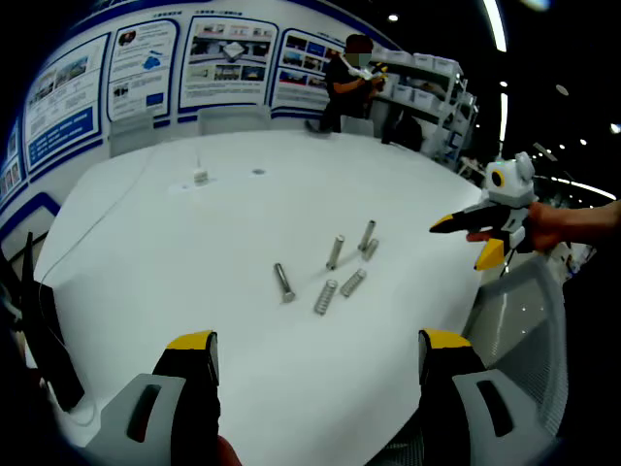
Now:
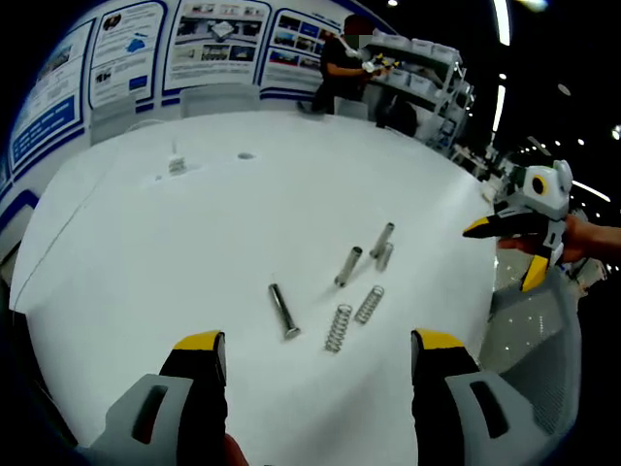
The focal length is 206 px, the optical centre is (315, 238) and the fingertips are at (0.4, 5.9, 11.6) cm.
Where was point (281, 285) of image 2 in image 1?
[283, 264]
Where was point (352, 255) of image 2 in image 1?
[337, 241]
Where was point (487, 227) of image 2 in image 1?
[452, 222]
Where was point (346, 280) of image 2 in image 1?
[335, 264]
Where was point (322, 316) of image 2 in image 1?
[314, 289]
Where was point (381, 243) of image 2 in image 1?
[367, 238]
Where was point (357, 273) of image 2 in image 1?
[345, 260]
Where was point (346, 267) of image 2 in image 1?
[333, 254]
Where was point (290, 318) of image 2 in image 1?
[289, 287]
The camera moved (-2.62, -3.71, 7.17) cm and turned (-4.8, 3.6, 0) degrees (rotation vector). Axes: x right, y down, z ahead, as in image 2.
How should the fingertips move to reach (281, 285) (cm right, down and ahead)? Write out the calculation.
Same point in image 1: (283, 264)
Lens distortion: small
With the camera's turn undone = (283, 264) rotated by (4.8, -3.6, 0) degrees = (270, 247)
Disparity in y = 247 - 285 = -38 px
Pixels from centre = 247 - 238 = 9 px
Depth = (focal length × move down - pixels from centre × move ahead) / disparity = (206 × (-3.71) - 9 × 7.17) / (-38) = (-764.26 - 64.53) / (-38) = -828.79 / (-38) = 21.8 cm
Right of the camera ≈ -3.7 cm
Down from the camera ≈ 5.2 cm
Offset = (right, down, depth) - fingertips = (-3.7, 5.2, 21.8) - (0.4, 5.9, 11.6) = (-4.1, -0.7, 10.2) cm
If I closed now, would that point be between the fingertips? no
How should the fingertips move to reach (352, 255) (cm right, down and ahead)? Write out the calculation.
Same point in image 1: (337, 241)
Lens distortion: small
With the camera's turn undone = (337, 241) rotated by (4.8, -3.6, 0) degrees = (324, 224)
Disparity in y = 224 - 255 = -31 px
Pixels from centre = 224 - 238 = -14 px
Depth = (focal length × move down - pixels from centre × move ahead) / disparity = (206 × (-3.71) - (-14) × 7.17) / (-31) = (-764.26 - (-100.38)) / (-31) = -663.88 / (-31) = 21.4 cm
Right of the camera ≈ 4.0 cm
Down from the camera ≈ 1.9 cm
Offset = (right, down, depth) - fingertips = (4.0, 1.9, 21.4) - (0.4, 5.9, 11.6) = (3.6, -4.0, 9.8) cm
If I closed now, would that point be between the fingertips? no
